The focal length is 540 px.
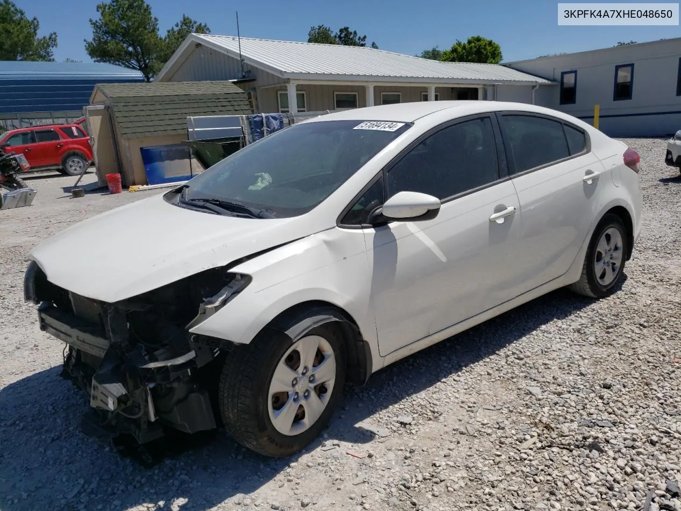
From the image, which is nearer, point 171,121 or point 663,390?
point 663,390

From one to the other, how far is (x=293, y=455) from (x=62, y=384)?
1.84 m

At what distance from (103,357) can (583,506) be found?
2.27 m

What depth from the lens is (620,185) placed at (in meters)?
4.39

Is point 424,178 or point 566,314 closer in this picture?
point 424,178

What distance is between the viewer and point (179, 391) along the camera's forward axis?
8.13 ft

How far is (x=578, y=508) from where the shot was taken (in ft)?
7.72

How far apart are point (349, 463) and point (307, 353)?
605mm

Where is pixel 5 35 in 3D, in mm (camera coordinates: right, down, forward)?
(-27601, -18068, 44350)

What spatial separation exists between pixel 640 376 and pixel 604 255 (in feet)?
4.46

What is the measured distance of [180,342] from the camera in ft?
8.23

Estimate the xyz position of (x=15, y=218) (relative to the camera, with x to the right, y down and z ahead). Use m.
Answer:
(-6.76, -0.78, 11.19)

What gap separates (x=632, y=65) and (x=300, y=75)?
54.5 feet

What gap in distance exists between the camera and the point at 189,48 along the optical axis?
21.0 meters

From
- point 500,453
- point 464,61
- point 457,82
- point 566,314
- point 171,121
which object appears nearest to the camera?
point 500,453

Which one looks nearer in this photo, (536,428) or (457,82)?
(536,428)

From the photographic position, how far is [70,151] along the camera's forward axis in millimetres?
19660

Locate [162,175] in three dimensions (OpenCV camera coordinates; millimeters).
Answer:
(-5138, -2313, 15518)

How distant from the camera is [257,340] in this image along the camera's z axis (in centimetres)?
253

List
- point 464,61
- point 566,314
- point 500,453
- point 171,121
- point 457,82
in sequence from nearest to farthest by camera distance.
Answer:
point 500,453 < point 566,314 < point 171,121 < point 457,82 < point 464,61

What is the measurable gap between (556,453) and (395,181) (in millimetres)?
1658

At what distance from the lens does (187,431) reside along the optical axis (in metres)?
2.52

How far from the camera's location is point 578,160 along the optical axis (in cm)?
417
